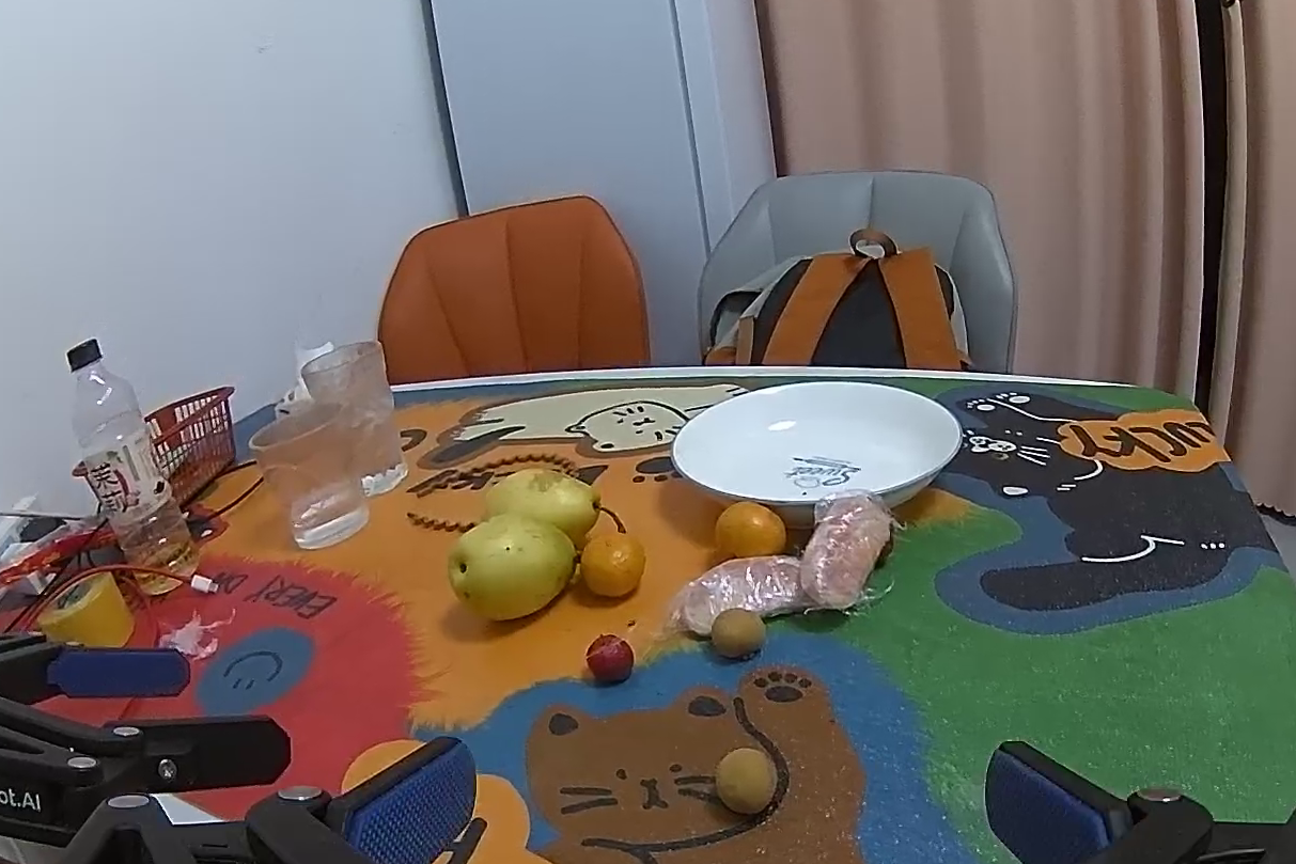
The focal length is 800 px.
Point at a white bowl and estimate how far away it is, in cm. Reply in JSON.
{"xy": [784, 448], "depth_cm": 62.3}
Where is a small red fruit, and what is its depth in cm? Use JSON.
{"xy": [611, 656], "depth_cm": 41.5}
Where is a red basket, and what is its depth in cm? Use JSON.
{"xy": [190, 468], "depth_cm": 79.5}
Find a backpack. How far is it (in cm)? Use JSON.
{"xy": [867, 309], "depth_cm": 101.2}
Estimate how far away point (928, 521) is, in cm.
52.5
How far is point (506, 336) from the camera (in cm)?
138.1
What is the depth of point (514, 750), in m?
0.39
